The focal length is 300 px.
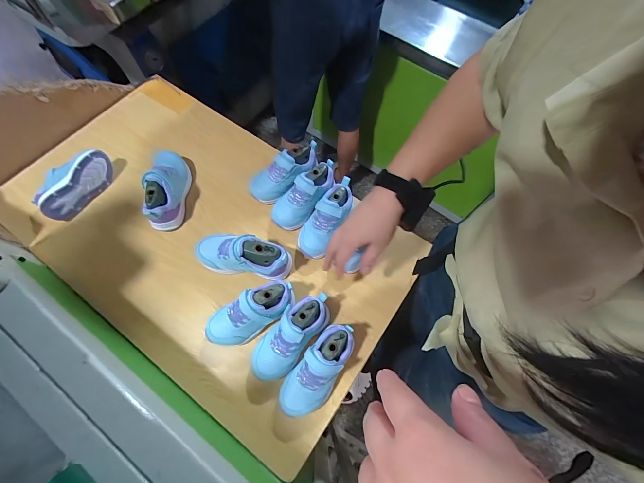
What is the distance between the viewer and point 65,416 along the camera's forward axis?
0.361 m

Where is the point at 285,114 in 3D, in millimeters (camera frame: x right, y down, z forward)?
(-130, -449, 1049)

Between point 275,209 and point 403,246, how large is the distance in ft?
0.867

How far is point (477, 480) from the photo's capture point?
0.115 metres

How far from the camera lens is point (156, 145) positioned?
680 mm

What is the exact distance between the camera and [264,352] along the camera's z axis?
0.469 metres

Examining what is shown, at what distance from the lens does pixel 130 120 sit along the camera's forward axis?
70.4cm

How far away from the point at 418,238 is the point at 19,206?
2.636ft

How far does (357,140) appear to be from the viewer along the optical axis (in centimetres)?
124.5

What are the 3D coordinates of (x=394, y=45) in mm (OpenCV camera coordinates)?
(226, -609, 920)

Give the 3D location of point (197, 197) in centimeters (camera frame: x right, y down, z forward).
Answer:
(-26.5, -9.3, 63.1)

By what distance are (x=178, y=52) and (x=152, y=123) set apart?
715 millimetres

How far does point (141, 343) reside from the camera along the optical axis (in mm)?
501

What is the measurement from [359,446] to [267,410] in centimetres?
73.7

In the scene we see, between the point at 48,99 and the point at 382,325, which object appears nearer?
the point at 382,325

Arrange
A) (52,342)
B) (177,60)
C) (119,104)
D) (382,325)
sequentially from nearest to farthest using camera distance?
(52,342)
(382,325)
(119,104)
(177,60)

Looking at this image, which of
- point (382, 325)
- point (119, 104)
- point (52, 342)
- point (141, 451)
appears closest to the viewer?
point (141, 451)

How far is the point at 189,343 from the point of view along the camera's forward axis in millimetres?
513

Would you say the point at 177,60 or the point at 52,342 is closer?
the point at 52,342

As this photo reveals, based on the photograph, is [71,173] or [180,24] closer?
[71,173]

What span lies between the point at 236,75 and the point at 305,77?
63.9 centimetres

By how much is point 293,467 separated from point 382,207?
408 mm

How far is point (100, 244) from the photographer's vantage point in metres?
0.574
